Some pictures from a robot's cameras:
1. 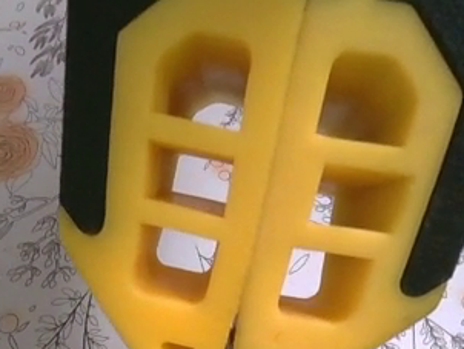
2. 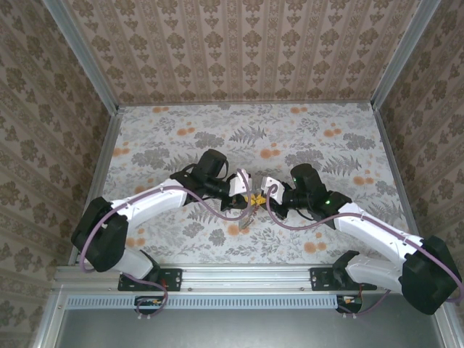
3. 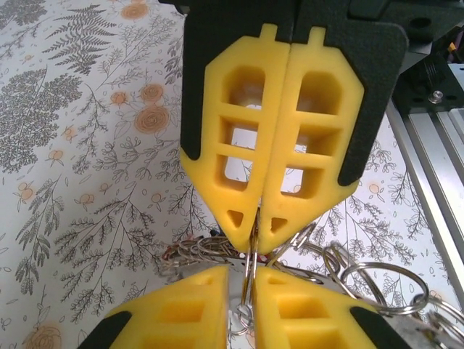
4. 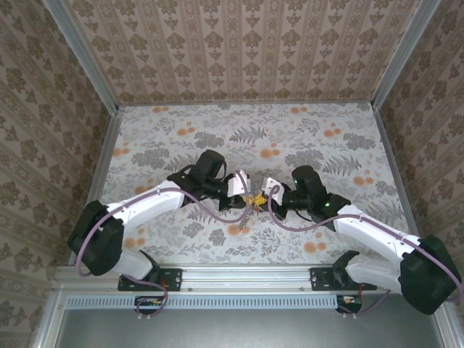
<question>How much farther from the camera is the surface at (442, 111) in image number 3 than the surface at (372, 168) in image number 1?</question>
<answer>223 millimetres</answer>
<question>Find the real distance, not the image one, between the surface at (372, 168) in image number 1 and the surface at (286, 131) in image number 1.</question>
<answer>12 millimetres</answer>
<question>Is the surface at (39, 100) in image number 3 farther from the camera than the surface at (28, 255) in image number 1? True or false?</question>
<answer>true</answer>
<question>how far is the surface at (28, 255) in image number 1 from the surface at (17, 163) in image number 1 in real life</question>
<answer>56 millimetres</answer>
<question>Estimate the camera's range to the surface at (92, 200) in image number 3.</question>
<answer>267 millimetres</answer>
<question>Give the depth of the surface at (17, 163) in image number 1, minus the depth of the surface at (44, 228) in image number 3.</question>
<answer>46 millimetres</answer>
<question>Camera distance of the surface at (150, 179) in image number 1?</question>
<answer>81 millimetres</answer>
